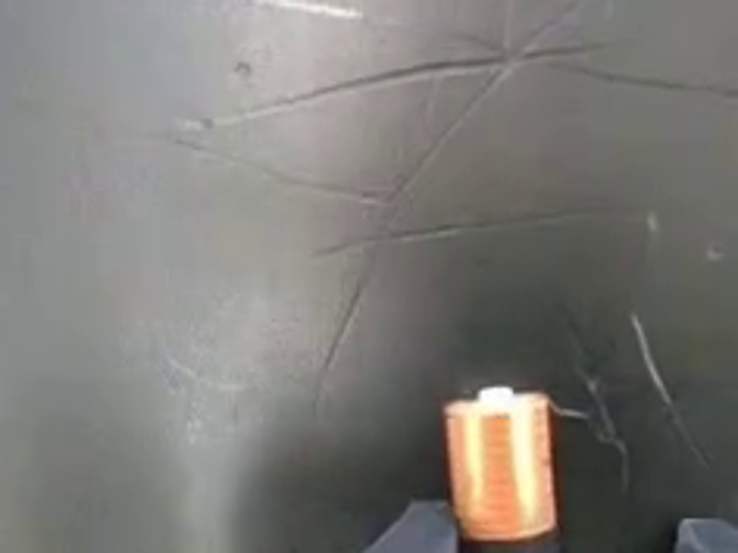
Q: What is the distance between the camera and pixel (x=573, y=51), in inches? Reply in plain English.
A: Pixel (x=573, y=51) has a depth from the camera of 2.6in.
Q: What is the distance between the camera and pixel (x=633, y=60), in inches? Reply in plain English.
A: Pixel (x=633, y=60) has a depth from the camera of 2.6in.
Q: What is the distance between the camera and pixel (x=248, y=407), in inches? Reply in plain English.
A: Pixel (x=248, y=407) has a depth from the camera of 2.8in.
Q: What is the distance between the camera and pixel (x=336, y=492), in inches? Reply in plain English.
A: Pixel (x=336, y=492) has a depth from the camera of 2.8in.
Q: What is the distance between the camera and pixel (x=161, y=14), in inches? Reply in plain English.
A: Pixel (x=161, y=14) has a depth from the camera of 2.7in.
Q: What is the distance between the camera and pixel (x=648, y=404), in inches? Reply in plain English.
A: Pixel (x=648, y=404) has a depth from the camera of 2.7in.
